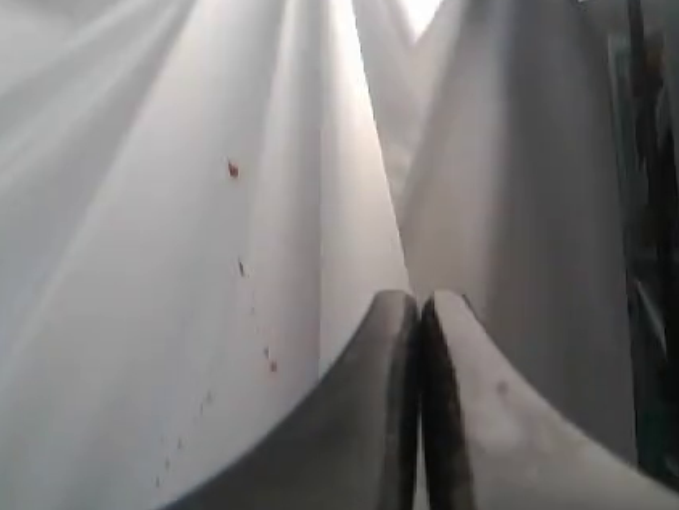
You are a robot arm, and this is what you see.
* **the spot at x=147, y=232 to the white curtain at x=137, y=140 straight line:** 8.3 cm.
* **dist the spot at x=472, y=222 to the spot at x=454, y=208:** 2.4 cm.
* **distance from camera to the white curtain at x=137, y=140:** 72.8 cm.
